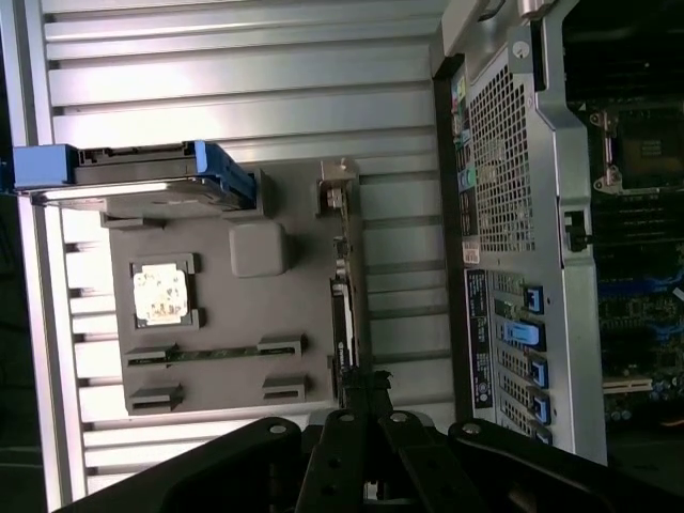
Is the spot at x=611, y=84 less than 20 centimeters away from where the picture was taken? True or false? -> false
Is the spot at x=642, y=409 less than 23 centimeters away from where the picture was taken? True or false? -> false
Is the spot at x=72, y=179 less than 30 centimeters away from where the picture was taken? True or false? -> true
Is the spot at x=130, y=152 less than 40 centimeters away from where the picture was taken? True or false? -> true
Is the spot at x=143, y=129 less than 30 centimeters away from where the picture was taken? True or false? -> false
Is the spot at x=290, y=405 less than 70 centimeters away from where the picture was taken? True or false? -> true
